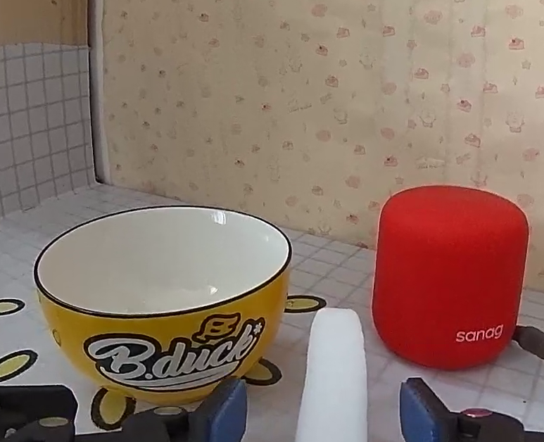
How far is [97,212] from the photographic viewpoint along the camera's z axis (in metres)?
0.46

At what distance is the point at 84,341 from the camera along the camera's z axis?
182mm

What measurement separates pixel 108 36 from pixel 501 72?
14.24 inches

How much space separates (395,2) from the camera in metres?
0.32

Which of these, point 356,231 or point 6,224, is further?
point 6,224

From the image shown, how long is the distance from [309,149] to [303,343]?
0.17 meters

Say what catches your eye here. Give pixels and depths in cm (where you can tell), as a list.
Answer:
- bowl (162, 296): 25.9 cm
- speaker (448, 279): 22.5 cm
- sponge (334, 416)

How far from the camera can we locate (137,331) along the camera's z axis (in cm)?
17.6

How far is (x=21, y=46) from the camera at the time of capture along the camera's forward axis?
1.408 feet

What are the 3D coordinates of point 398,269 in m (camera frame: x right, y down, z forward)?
(0.059, 0.022, 0.241)

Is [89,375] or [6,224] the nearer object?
[89,375]

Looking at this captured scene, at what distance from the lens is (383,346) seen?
26.6cm

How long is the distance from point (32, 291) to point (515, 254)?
0.29m

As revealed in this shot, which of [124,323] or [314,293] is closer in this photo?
[124,323]

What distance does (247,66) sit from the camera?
40.4cm

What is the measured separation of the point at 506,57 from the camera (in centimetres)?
29.0

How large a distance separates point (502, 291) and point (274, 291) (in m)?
0.11

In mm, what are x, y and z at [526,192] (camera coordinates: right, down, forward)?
(164, -21, 313)
